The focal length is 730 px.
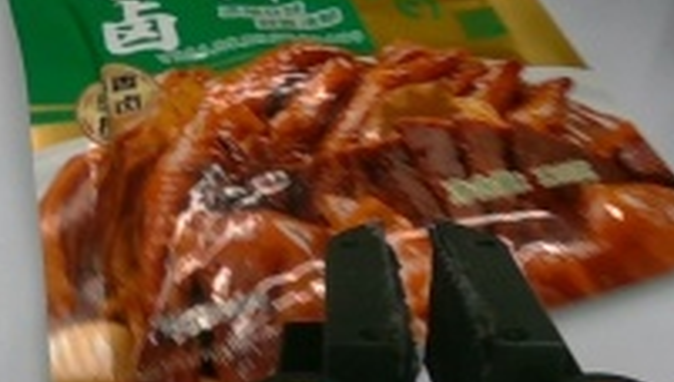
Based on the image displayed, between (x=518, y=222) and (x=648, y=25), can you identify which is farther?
(x=648, y=25)

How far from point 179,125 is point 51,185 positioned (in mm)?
36

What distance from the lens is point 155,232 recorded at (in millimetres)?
177

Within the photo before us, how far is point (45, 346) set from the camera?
17.0 cm

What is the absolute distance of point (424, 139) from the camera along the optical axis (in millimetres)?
196

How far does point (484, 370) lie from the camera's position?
74 mm

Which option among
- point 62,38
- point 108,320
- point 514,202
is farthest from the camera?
point 62,38

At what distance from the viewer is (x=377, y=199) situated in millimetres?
184

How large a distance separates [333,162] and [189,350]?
61 mm

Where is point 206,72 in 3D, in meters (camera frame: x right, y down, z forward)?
(-0.037, -0.033, 0.210)

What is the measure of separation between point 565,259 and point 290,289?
6.7 centimetres

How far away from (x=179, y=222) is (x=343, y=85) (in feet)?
0.20

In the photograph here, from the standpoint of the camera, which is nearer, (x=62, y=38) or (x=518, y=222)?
(x=518, y=222)

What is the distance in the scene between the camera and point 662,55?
23.1cm

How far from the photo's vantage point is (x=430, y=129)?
198mm

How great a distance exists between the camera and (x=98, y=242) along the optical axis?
0.18m

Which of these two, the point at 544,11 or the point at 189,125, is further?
the point at 544,11

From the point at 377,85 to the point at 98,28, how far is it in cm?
8.6

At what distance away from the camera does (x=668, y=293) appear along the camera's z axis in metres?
0.18

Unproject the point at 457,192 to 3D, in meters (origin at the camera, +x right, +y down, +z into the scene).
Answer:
(0.031, 0.001, 0.186)

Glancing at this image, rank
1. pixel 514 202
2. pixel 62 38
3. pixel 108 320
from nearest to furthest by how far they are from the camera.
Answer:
pixel 108 320 → pixel 514 202 → pixel 62 38

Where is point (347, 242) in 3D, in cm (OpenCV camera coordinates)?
(0.1, 0.7, 9.6)

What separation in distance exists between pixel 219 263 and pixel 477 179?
69 millimetres
